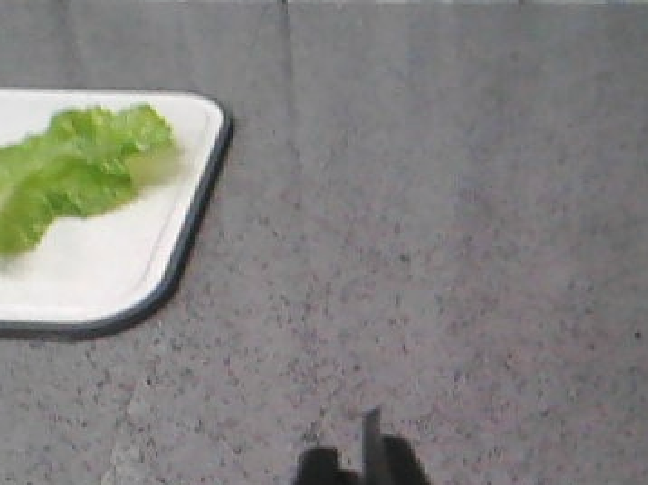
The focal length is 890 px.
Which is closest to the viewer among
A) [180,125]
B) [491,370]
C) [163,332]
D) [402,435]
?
[402,435]

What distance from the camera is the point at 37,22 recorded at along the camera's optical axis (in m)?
0.74

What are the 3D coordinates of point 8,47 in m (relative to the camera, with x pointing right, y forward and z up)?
(-0.244, 0.705, 0.150)

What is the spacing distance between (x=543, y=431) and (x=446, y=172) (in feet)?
0.67

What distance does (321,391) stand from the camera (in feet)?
1.33

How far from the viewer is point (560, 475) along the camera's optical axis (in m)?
0.36

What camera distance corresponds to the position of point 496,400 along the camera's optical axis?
1.300 ft

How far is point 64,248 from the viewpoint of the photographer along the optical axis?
1.591 ft

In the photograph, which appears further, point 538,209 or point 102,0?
point 102,0

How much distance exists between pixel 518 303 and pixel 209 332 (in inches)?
6.12

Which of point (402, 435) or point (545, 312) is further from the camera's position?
point (545, 312)

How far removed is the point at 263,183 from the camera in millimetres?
541

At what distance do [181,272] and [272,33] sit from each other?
0.30 metres

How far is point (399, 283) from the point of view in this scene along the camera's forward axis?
1.514 feet

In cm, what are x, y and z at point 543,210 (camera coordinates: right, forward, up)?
(12.6, 50.7, 1.8)

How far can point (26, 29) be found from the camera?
2.393 feet

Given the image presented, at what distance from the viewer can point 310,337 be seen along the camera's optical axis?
432 mm

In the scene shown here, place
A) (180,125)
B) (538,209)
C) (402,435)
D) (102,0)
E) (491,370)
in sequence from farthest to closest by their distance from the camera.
1. (102,0)
2. (180,125)
3. (538,209)
4. (491,370)
5. (402,435)

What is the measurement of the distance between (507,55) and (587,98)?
0.09 metres

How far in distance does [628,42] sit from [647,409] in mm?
377

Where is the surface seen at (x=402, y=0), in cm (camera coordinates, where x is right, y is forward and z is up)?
(6.6, 75.3, 20.2)

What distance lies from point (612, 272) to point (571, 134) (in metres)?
0.14
